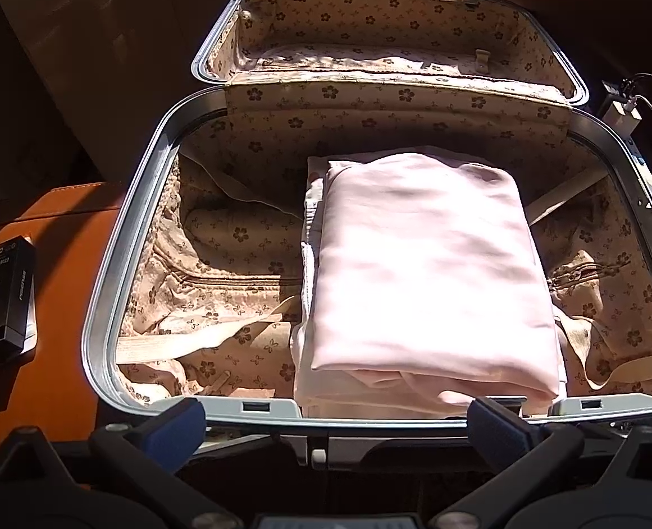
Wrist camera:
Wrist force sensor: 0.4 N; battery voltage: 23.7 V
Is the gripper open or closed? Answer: Open
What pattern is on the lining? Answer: Small brown flowers
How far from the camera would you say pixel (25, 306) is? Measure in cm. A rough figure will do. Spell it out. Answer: forty-one centimetres
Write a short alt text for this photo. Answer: A folded pale pink cloth lies in an open suitcase in bright sunlight, with a robot gripper in front.
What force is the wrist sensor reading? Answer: 0.4 N
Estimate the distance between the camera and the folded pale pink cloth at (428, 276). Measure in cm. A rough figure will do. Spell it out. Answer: thirty-three centimetres
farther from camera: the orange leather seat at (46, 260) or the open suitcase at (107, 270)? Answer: the orange leather seat
